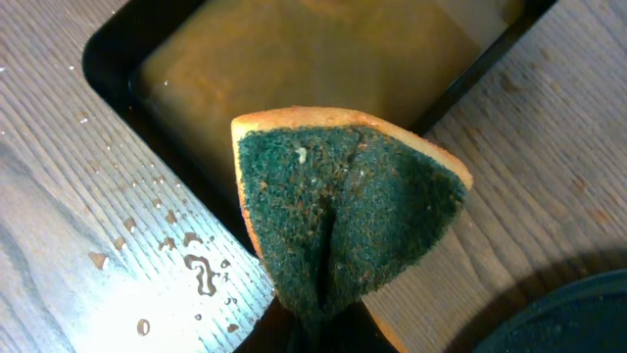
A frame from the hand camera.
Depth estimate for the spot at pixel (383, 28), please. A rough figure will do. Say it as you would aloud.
Nine inches.
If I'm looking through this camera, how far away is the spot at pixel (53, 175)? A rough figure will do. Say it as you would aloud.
Nine inches.
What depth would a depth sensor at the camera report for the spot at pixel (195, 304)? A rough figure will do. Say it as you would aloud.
Nine inches.
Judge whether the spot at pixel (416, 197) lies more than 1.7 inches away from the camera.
Yes.
